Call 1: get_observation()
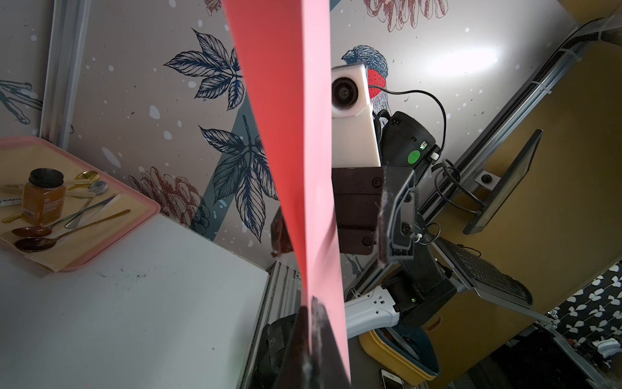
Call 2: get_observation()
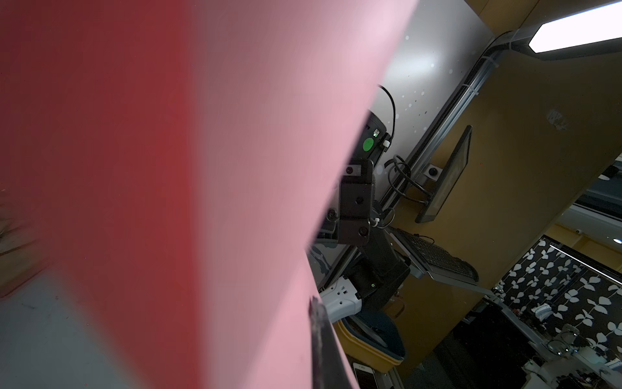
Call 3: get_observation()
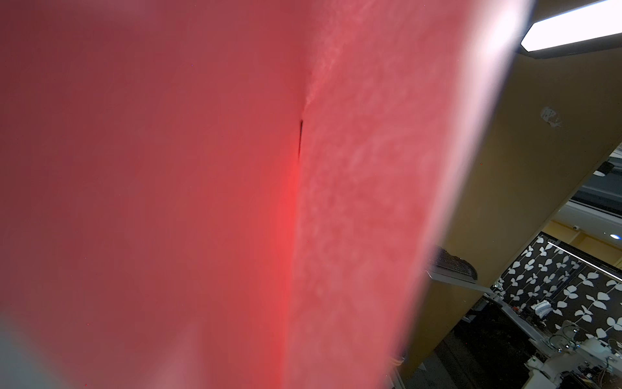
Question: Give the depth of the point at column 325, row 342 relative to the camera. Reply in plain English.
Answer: The image puts the point at column 325, row 342 at a depth of 72mm.

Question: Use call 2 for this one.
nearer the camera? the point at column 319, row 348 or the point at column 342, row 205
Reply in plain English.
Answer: Comparing the point at column 319, row 348 and the point at column 342, row 205, the smaller distance from the camera belongs to the point at column 319, row 348.

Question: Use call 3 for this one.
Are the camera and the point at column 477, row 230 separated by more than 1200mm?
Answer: no

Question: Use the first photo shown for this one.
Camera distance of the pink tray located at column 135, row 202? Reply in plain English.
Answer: The pink tray located at column 135, row 202 sits 611mm from the camera.

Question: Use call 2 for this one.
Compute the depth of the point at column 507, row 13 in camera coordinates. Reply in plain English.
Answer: The image puts the point at column 507, row 13 at a depth of 649mm.

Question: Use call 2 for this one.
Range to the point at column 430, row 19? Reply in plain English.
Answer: The point at column 430, row 19 has a depth from the camera of 546mm.

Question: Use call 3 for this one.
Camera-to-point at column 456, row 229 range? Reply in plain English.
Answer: Relative to the camera, the point at column 456, row 229 sits at a depth of 843mm.

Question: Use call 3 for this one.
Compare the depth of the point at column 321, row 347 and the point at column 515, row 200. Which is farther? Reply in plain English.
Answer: Of the two, the point at column 321, row 347 and the point at column 515, row 200, the farther is the point at column 515, row 200.

